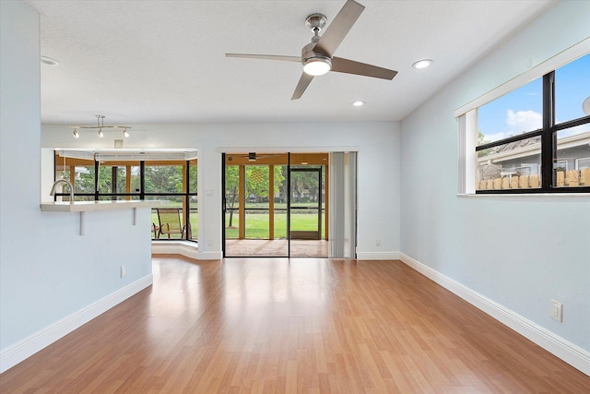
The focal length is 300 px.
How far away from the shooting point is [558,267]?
2158 mm

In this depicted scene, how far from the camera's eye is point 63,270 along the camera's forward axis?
2494 millimetres

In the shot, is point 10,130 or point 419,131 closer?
point 10,130

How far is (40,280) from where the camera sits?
7.39 ft

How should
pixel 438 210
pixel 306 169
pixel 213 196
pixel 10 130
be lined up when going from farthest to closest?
pixel 306 169, pixel 213 196, pixel 438 210, pixel 10 130

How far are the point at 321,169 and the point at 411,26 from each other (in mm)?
4792

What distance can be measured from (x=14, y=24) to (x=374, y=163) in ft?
16.1

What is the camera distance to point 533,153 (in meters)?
2.49

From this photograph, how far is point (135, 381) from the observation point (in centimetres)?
189

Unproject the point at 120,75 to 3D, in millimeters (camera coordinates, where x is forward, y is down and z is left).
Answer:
(3396, -1381, 1982)

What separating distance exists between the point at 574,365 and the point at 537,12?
253 centimetres

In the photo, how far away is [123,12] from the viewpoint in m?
2.25

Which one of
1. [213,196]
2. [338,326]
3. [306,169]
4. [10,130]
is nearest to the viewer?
[10,130]

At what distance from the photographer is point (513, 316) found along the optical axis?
259 cm

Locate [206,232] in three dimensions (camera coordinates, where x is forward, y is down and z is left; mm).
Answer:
(5621, 658, 1653)

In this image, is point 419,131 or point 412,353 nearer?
point 412,353

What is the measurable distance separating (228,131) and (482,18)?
14.0ft

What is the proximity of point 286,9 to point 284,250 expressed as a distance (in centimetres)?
492

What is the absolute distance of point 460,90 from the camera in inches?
135

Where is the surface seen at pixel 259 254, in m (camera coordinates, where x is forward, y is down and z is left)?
(6.01, 1.15, 0.71)

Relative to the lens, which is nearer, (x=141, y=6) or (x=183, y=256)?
(x=141, y=6)

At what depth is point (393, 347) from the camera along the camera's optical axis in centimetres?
231

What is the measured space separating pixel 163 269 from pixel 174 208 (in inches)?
71.9
